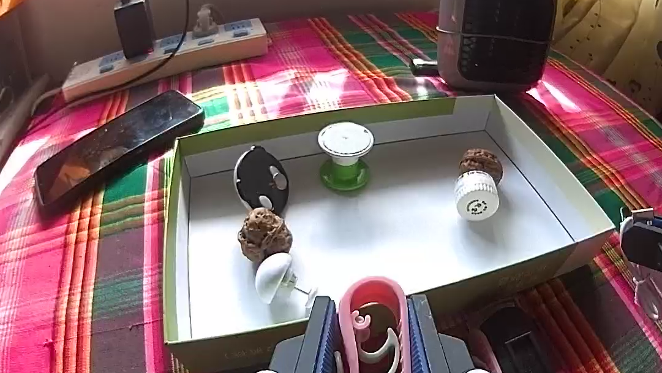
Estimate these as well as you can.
[request] Quick one: depth of the power strip, in mm? No need to be exact.
[reply] 375 millimetres
[request] Quick one: depth of the pink clip @ 370,291, in mm? No need to be exact.
[reply] 116 millimetres
[request] Quick one: depth of the small heater, in mm? No need to be exact.
[reply] 302 millimetres
[request] Quick one: depth of the white cap @ 476,191, in mm? No need to be exact.
[reply] 217 millimetres
[request] Quick one: depth of the phone @ 125,141, in mm? No need to be exact.
[reply] 261 millimetres
[request] narrower than 15 millimetres, the white cap @ 476,191?
[reply] no
